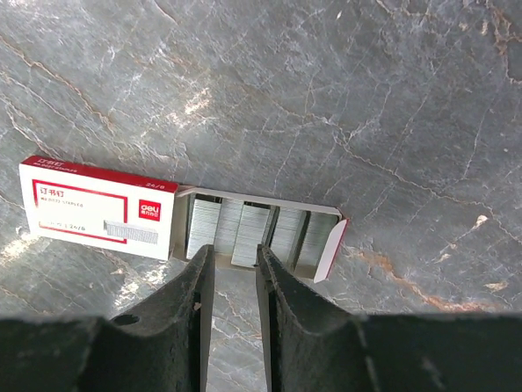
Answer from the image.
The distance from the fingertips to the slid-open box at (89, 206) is 69 mm.
